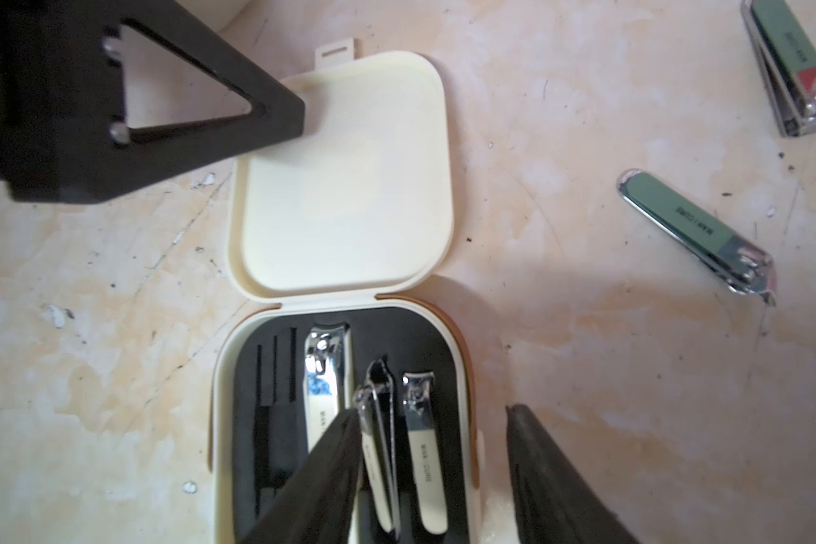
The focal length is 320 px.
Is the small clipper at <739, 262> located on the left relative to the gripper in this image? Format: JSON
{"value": false}
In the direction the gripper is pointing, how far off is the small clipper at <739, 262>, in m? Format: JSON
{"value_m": 0.04}
